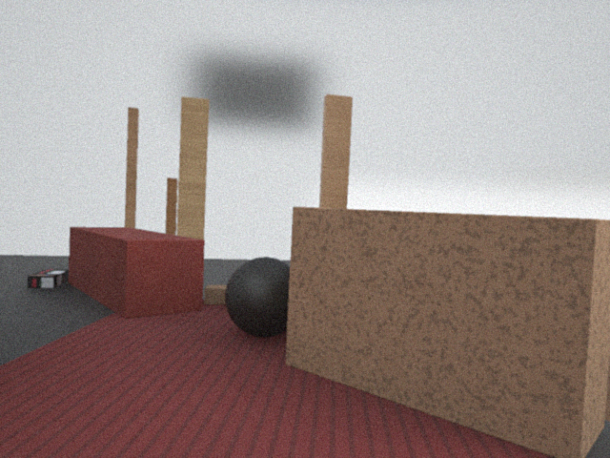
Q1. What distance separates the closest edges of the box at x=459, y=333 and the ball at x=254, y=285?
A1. About 0.03m.

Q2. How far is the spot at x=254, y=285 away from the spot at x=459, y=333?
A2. About 0.17m.

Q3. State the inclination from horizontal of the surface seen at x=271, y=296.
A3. About 78 deg.

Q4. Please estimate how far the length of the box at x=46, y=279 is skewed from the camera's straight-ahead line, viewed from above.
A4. About 10 deg.

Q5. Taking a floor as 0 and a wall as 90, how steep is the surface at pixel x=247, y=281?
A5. About 61 deg.

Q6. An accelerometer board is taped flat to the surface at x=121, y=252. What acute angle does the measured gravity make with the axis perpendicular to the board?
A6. About 90 deg.

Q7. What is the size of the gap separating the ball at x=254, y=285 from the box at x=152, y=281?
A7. About 0.08m.

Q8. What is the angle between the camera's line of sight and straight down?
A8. About 88 deg.

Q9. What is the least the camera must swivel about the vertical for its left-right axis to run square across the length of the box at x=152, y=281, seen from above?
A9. About 39 deg.

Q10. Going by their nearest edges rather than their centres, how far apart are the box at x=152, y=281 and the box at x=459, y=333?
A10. About 0.17m.

